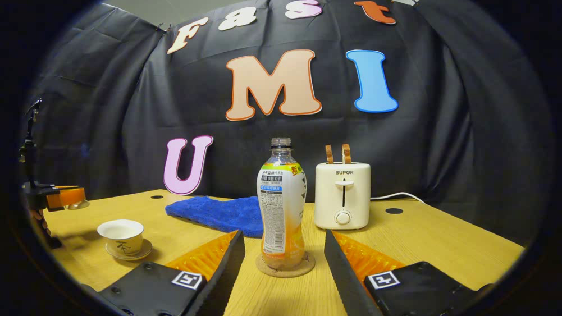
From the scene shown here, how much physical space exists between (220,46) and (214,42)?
0.247 feet

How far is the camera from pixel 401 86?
1.760 feet

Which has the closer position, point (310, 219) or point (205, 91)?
point (310, 219)

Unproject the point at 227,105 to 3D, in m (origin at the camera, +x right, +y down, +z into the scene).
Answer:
(-0.235, -0.257, 0.735)

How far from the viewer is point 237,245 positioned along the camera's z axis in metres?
0.12

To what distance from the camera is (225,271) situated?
3.32 inches

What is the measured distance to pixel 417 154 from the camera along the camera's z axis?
539mm

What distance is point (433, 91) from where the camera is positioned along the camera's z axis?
0.49m

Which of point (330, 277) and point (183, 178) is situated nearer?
point (330, 277)

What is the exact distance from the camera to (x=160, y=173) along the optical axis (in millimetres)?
841

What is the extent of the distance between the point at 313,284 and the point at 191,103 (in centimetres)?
93.0

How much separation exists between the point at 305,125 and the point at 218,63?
561mm

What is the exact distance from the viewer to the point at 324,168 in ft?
1.34

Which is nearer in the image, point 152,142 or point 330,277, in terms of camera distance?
point 330,277

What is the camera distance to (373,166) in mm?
600

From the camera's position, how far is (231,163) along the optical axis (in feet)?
2.47

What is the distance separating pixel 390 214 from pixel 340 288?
0.48 metres

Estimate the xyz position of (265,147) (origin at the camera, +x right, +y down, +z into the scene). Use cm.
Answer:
(-6.2, -4.7, 70.9)

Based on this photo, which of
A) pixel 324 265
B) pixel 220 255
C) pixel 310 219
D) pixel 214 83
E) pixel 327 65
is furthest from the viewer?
pixel 214 83

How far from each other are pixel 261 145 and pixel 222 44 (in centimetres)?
66.1

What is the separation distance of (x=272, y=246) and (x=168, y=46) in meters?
1.40

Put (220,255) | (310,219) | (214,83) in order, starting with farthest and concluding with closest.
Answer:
(214,83) > (310,219) > (220,255)

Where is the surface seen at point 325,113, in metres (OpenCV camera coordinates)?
(0.164, -0.188, 0.641)
